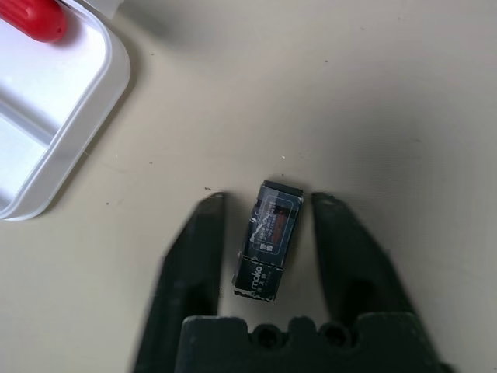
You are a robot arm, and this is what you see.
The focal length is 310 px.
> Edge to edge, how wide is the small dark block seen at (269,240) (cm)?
1.5 centimeters
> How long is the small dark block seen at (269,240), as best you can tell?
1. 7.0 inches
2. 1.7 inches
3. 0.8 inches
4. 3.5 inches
2.
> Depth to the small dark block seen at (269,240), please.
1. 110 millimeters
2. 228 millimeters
1.
